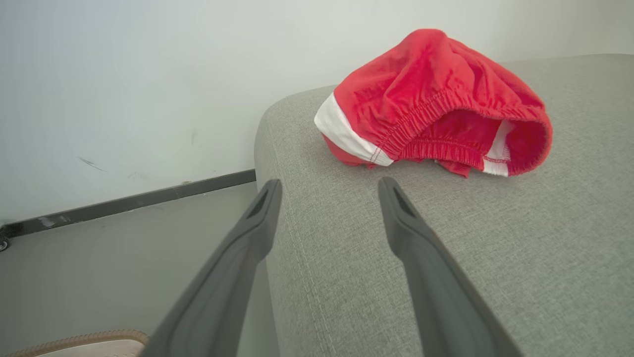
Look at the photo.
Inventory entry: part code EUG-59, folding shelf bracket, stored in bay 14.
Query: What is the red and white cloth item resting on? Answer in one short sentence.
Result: It is resting on a grey upholstered surface.
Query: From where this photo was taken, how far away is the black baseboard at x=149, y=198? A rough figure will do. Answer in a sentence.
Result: Along the camera's viewing axis, the black baseboard at x=149, y=198 is 73 cm out.
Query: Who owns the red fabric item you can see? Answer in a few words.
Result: Can't tell from the photo.
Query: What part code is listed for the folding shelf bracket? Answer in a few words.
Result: EUG-59
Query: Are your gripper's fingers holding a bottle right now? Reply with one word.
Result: No
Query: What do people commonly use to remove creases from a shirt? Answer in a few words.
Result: A clothes iron
